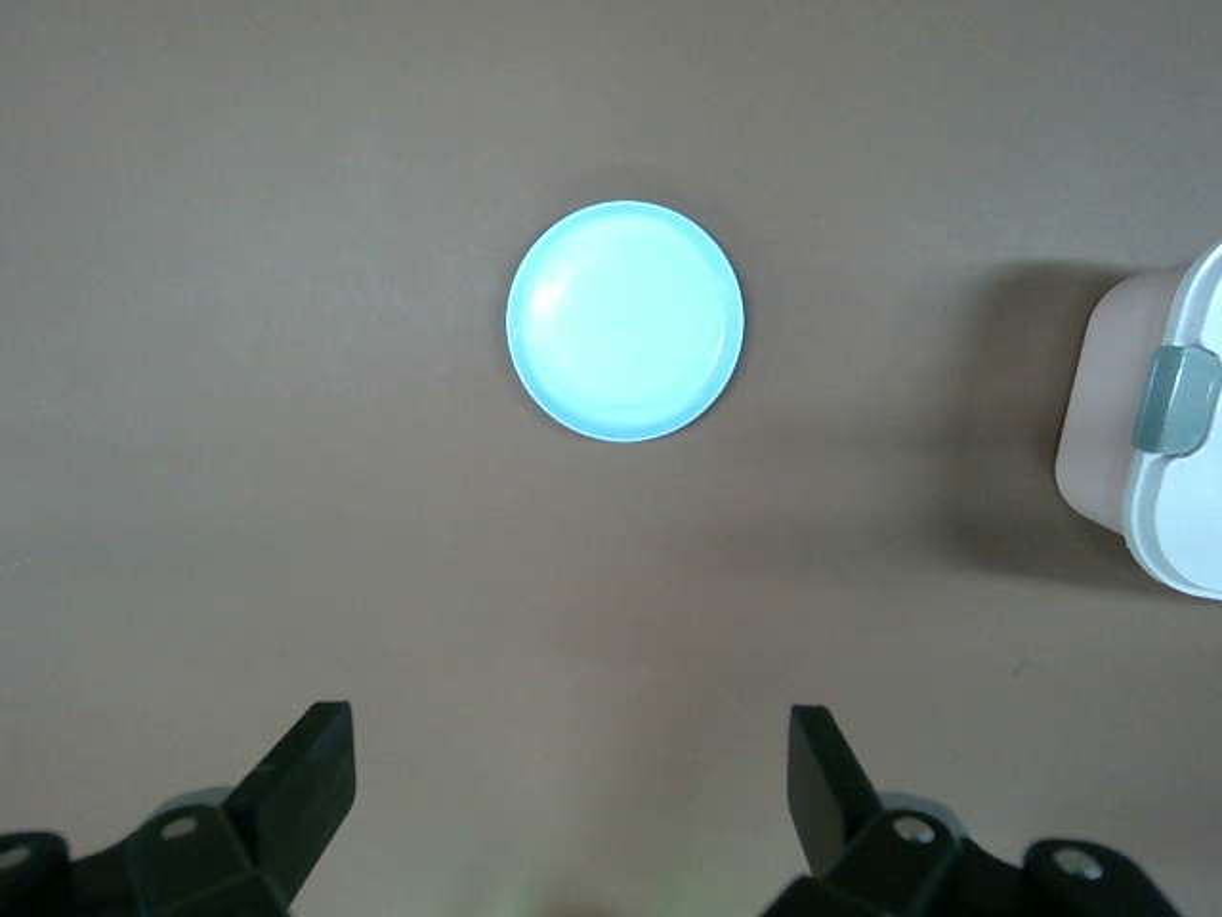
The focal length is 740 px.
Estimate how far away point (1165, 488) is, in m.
0.451
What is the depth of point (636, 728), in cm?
65.6
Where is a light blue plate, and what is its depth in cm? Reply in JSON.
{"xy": [625, 297], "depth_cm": 58.7}
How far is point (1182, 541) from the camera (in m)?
0.456
